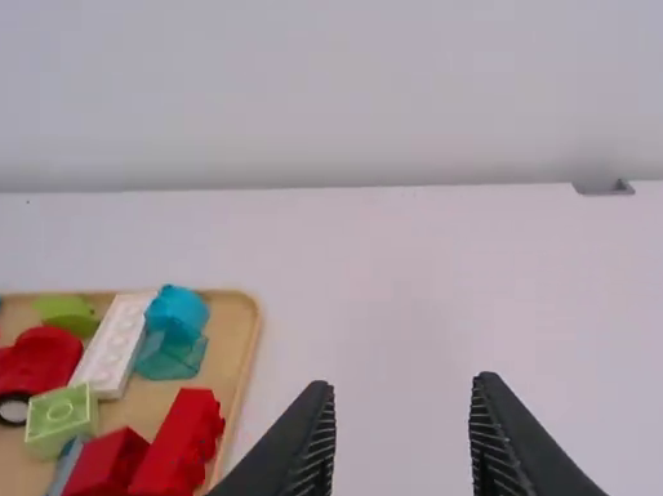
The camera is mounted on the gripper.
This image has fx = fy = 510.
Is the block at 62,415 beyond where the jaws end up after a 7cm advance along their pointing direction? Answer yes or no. yes
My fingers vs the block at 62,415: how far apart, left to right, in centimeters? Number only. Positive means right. -19.9
